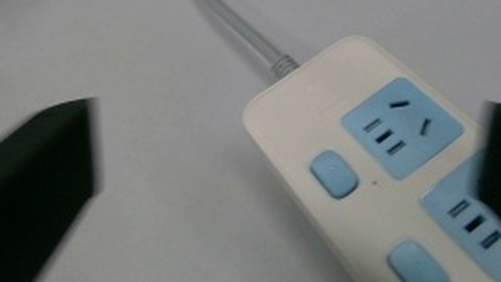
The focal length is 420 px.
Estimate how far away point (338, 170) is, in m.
0.159
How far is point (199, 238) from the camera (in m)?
0.187
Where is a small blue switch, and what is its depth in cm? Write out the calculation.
Pixel: (334, 176)
Opposite edges: (320, 156), (350, 192)
Apparent span = sqrt((350 - 320)^2 + (192 - 156)^2) = 47 px
Physical span ≈ 1.7 cm
Depth = focal length * physical span / apparent span = 420 * 1.7 / 47 = 15.2 cm
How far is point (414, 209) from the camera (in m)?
0.145
